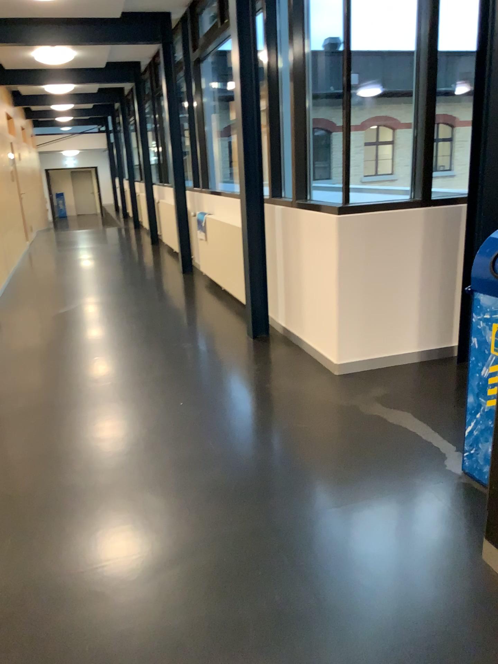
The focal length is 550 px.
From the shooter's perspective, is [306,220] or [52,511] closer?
[52,511]

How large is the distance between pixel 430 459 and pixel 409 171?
75.9 inches

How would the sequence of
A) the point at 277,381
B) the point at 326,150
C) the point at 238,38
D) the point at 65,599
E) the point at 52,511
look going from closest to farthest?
the point at 65,599 < the point at 52,511 < the point at 277,381 < the point at 238,38 < the point at 326,150

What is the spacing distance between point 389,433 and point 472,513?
720mm

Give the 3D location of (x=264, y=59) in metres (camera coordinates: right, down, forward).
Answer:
(0.12, -1.91, 3.96)

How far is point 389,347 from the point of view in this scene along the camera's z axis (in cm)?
381

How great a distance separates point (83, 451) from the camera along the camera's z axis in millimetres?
2879

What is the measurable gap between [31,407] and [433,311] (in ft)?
9.05

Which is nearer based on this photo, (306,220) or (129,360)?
(306,220)

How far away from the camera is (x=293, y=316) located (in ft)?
14.2

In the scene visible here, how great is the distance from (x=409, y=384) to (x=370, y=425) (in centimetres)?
66

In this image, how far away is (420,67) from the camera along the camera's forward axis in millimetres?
3371

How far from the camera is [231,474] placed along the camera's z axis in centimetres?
259

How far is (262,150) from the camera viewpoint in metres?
4.18

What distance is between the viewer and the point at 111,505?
2393 mm

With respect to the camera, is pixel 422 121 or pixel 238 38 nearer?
pixel 422 121

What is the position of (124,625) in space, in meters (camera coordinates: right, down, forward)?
(-0.40, 0.96, 1.76)

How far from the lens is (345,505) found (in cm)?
231

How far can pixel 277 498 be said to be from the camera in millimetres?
2389

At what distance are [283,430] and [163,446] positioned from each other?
65 centimetres

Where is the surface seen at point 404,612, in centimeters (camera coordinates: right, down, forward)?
(50, 92, 176)

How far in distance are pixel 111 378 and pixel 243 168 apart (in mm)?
1893

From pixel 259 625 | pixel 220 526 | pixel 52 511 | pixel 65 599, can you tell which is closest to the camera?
pixel 259 625
